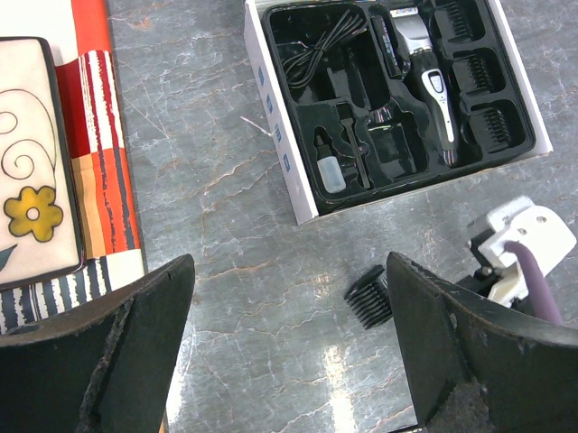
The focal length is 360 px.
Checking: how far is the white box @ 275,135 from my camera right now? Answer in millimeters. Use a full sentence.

In this image, the depth of the white box @ 275,135 is roughly 346 mm.

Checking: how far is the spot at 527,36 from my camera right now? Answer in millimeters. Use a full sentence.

In this image, the depth of the spot at 527,36 is roughly 460 mm.

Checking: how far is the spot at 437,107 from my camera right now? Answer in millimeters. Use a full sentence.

In this image, the depth of the spot at 437,107 is roughly 354 mm.

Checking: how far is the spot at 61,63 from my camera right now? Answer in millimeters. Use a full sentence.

In this image, the depth of the spot at 61,63 is roughly 323 mm.

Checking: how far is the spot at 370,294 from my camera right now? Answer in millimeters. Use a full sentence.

In this image, the depth of the spot at 370,294 is roughly 358 mm.

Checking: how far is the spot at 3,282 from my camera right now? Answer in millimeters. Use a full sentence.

In this image, the depth of the spot at 3,282 is roughly 276 mm.

